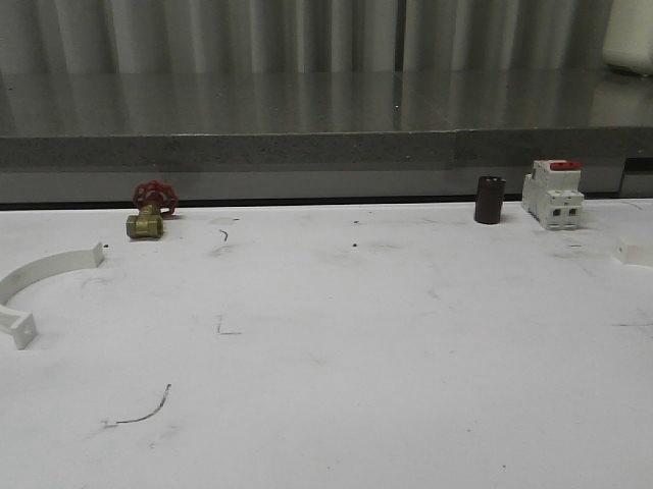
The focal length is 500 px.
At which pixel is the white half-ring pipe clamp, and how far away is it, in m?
(23, 328), 0.386 m
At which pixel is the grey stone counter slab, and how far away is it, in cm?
(51, 120), 128.8 cm
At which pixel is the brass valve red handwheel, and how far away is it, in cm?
(151, 196), 60.2 cm
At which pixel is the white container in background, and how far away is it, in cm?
(628, 41), 101.4 cm
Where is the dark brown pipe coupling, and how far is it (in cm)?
(490, 200), 57.7 cm
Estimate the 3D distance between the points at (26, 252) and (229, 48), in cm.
87.0
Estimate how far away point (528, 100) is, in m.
1.30
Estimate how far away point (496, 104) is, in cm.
126.2
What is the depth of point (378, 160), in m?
0.63
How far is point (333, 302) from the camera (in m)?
0.45
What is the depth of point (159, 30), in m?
1.22
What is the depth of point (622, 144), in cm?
62.4
